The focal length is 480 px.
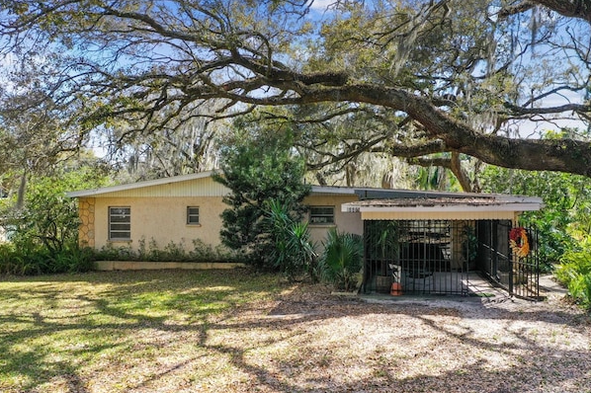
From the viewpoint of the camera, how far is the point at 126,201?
1615 cm

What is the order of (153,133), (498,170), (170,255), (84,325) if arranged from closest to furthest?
(84,325), (153,133), (170,255), (498,170)

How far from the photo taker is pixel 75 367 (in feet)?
19.6

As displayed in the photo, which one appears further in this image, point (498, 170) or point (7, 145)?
point (498, 170)

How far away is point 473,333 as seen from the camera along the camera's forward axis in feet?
23.2

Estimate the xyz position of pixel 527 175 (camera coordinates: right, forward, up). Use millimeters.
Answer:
(8283, 16979, 759)

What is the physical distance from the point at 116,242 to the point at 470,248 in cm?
1143

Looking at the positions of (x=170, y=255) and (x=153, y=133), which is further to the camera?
(x=170, y=255)

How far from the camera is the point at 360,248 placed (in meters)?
11.0

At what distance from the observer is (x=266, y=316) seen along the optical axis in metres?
8.53

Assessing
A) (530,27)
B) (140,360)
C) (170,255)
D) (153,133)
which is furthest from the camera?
(170,255)

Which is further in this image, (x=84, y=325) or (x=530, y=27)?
(x=530, y=27)

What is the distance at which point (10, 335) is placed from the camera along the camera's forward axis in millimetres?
7815

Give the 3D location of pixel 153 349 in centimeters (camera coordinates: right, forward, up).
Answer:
(-198, 668, -213)

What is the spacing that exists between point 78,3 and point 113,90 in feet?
5.34

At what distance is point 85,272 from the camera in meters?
15.8

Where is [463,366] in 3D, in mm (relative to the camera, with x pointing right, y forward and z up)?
(1976, 5604, -2011)

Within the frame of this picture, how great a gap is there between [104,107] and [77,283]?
21.5 ft

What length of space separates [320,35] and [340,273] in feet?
19.6

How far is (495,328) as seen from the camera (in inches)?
289

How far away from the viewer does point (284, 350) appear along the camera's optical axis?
642cm

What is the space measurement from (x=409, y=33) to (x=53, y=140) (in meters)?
7.36

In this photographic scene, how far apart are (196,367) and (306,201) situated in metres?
9.23
